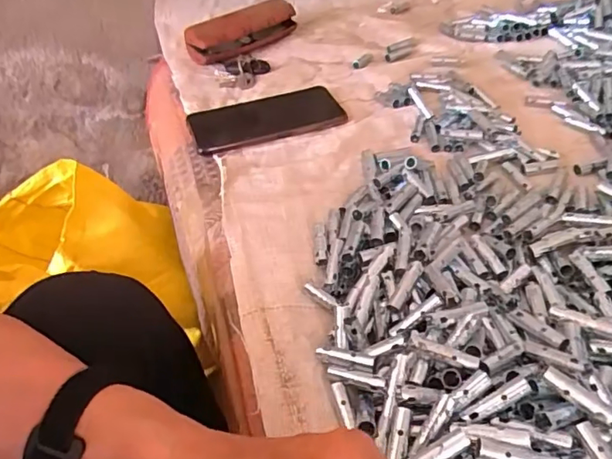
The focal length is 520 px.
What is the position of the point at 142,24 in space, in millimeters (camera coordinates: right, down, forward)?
(-234, -294, 747)

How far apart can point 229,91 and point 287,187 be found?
0.222 metres

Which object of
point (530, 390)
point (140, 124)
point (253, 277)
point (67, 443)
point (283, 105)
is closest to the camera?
point (67, 443)

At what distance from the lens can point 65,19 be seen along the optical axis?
0.705 m

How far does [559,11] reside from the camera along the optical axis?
0.691 meters

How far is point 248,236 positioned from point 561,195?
10.98 inches

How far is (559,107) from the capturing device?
574mm

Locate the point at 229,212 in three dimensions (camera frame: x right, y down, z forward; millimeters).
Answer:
(-64, -14, 437)

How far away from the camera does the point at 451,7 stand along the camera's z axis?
81.7 centimetres

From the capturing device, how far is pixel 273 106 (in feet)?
1.973

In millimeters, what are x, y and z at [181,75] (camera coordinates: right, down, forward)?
(-160, -198, 668)

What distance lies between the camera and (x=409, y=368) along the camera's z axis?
0.326 metres

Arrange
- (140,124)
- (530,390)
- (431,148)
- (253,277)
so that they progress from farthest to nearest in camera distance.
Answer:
(140,124) > (431,148) > (253,277) > (530,390)

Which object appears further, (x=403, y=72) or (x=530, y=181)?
(x=403, y=72)

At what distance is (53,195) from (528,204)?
54.0cm

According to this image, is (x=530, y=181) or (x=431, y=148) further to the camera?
(x=431, y=148)

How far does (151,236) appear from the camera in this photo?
0.618 meters

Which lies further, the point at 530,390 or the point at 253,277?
the point at 253,277

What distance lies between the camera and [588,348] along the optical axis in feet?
1.101

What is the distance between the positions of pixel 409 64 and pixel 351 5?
0.713 ft

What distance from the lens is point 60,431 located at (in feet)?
0.811

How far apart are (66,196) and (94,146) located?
225 millimetres

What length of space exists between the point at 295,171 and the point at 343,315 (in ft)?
0.589
